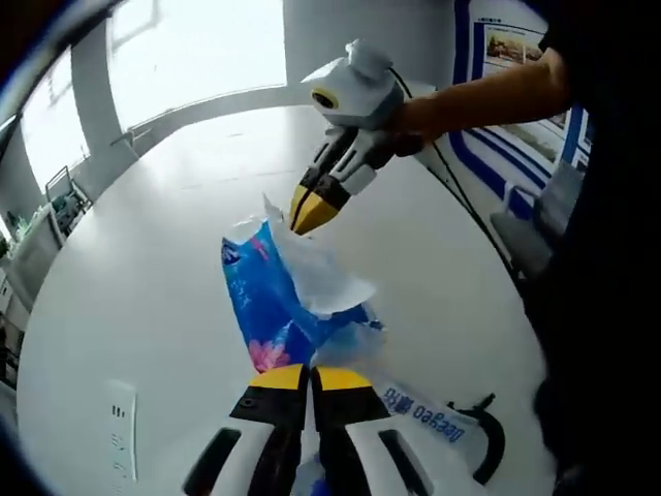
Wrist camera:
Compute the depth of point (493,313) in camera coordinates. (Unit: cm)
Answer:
22.2 cm.
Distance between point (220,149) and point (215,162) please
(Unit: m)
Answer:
0.137 m.
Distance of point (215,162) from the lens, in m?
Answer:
0.557 m.
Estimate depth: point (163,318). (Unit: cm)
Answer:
24.1 cm.
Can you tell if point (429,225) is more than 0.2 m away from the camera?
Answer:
Yes.
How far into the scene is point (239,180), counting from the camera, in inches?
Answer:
18.1 in.
